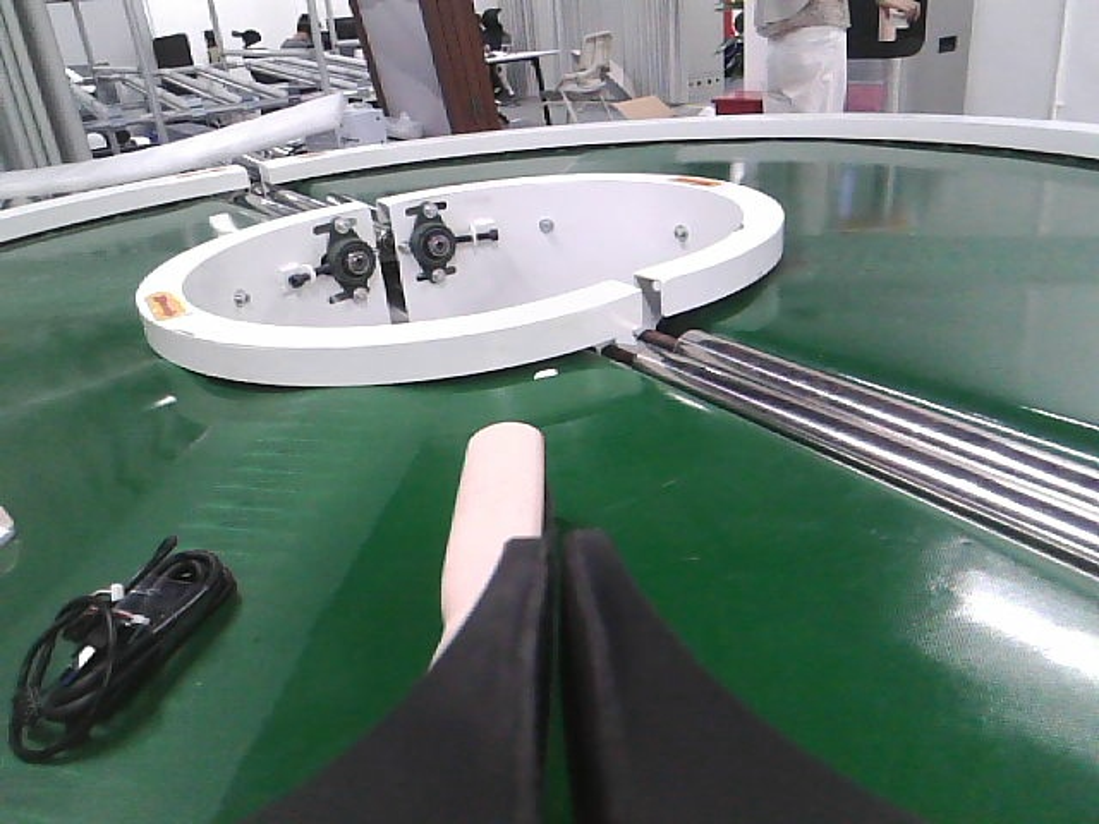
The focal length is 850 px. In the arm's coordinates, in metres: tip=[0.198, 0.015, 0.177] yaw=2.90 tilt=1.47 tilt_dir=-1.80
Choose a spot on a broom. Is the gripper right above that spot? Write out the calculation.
Broom: pixel (495, 498)
Where the gripper would land: below the image
Error right in the image ≈ -0.032 m
Error up in the image ≈ 0.208 m
Image right, in the arm's axes = (cos(yaw), sin(yaw)) = (cos(2.90), sin(2.90)) = (-0.971, 0.239)
Image up, in the arm's axes = (-sin(yaw), cos(yaw)) = (-0.239, -0.971)
Move = error right × image right + error up × image up = -0.032 × (-0.971, 0.239) + 0.208 × (-0.239, -0.971) = (-0.019, -0.210) m
New position = tip + move = (0.198, 0.015) + (-0.019, -0.210) = (0.179, -0.195) m
Length of the move = √((-0.019)² + (-0.210)²) = 0.211 m
Lined up (within 0.02 m)? 0.211 ≥ 0.02, so no
